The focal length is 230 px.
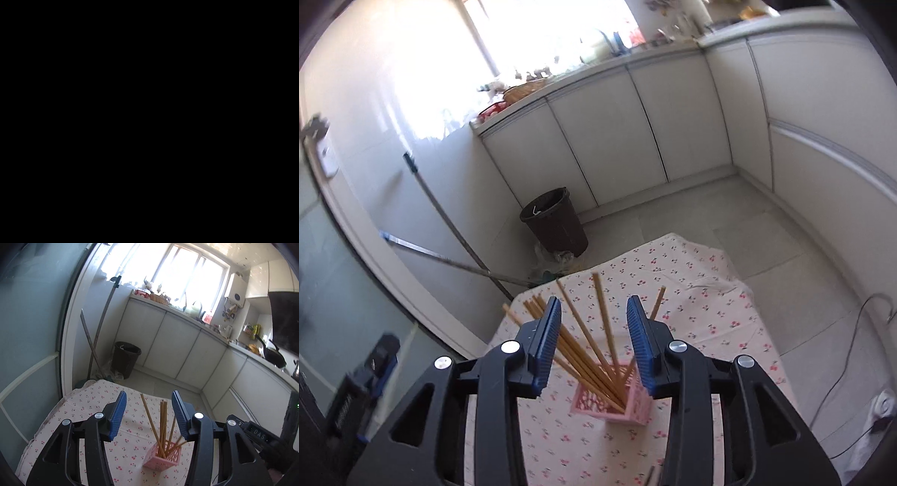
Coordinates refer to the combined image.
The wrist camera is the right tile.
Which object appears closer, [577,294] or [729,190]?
[577,294]

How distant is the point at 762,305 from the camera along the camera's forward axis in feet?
1.753

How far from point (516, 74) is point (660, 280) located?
1645 millimetres

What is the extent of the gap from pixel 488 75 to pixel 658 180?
4.649ft

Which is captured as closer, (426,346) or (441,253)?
(426,346)

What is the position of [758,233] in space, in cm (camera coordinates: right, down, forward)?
(64.9, -5.4, 73.6)

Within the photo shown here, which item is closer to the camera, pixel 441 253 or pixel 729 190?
pixel 441 253

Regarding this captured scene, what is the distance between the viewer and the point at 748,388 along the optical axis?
1.95 inches

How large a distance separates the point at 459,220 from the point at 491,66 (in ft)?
4.506

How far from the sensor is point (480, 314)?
27.94 inches

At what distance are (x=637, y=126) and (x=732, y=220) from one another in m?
0.606

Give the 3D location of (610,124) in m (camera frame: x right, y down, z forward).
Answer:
(0.078, -0.570, 0.962)

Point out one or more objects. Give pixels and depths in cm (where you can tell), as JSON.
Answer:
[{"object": "dark waste bin", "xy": [555, 220], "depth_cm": 97.1}, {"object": "chopsticks", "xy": [607, 329]}, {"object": "cable", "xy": [853, 336]}]

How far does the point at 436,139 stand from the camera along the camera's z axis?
2.265 ft

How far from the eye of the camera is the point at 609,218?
4.179ft

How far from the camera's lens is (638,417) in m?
0.231

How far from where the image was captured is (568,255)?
101.1 centimetres

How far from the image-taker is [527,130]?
97.8 centimetres
